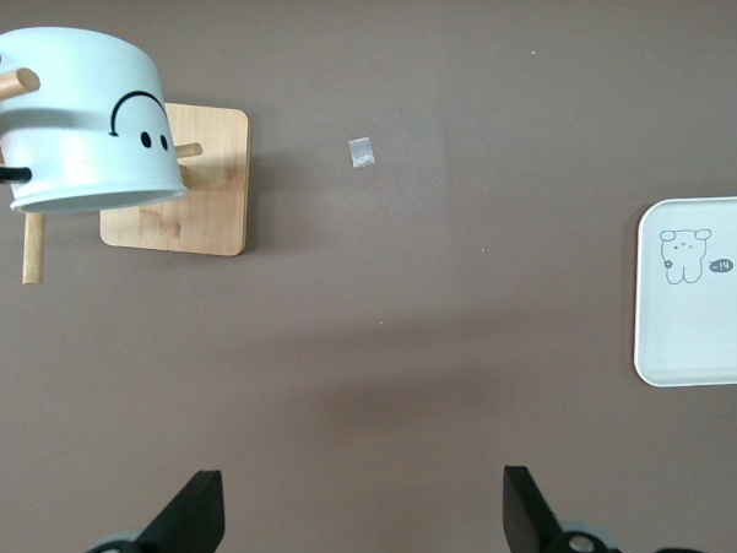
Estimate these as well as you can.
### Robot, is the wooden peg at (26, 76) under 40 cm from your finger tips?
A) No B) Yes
B

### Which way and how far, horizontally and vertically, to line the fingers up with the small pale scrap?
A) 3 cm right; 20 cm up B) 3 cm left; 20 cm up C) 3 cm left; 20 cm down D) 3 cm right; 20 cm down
B

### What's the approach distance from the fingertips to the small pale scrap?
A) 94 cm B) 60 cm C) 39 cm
C

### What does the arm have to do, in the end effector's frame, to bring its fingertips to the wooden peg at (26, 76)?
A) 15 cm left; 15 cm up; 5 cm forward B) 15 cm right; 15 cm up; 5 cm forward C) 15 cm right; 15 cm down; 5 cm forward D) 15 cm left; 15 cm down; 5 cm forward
A

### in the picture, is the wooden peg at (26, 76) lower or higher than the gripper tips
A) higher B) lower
A

